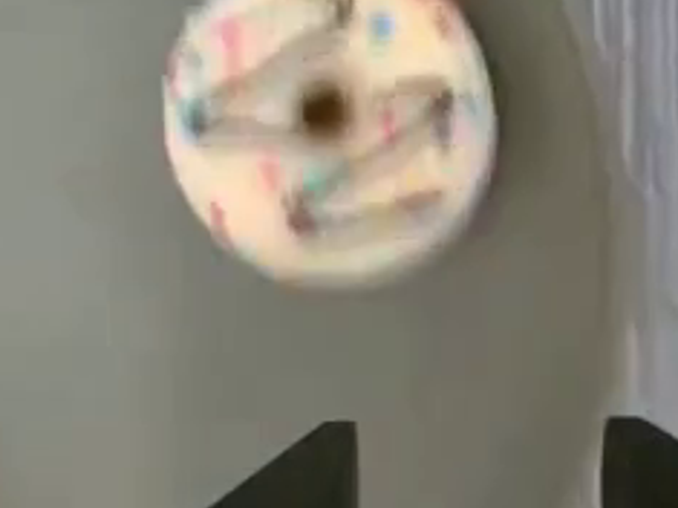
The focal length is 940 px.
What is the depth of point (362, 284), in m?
0.153
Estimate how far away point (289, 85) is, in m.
0.136
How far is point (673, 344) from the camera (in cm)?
15.9
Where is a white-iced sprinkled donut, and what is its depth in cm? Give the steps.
Position in the image: (327, 88)
Endpoints: (165, 116), (494, 116)
Span in pixels = 494 - 165 = 329 px
Actual span ≈ 4.9 cm
Depth = focal length × actual span / span in pixels = 940 × 4.9 / 329 = 14.0 cm
